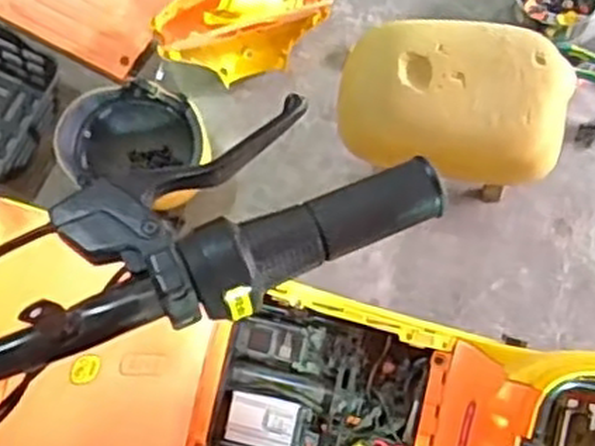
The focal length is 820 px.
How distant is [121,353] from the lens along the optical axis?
96.3cm

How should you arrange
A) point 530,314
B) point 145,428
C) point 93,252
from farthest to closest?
point 530,314
point 145,428
point 93,252

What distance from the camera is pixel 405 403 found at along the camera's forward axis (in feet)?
3.570

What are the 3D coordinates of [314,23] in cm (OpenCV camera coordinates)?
(3.2, -35.7, 147.4)

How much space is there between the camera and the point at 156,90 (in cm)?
140.8

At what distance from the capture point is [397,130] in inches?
47.13

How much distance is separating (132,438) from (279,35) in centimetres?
76.6

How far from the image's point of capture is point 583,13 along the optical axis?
1.447 metres

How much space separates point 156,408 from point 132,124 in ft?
1.859

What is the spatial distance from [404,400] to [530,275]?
0.413m

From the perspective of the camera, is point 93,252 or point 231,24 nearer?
point 93,252

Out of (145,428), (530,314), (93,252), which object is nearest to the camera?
(93,252)

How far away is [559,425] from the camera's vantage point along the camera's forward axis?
1.036 m

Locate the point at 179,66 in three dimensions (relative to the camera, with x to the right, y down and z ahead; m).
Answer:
(-0.214, -0.286, 1.525)

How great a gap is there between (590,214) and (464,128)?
36.1 centimetres

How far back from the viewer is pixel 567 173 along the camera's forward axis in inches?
55.16

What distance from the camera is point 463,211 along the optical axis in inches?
55.13

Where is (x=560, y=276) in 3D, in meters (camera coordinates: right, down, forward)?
(0.449, 0.091, 1.366)

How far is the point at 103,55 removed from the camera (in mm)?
1535

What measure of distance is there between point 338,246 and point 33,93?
1.259 meters

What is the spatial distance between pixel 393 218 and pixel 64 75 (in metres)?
1.252

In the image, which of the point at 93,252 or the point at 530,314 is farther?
the point at 530,314

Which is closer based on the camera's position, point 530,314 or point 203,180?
point 203,180
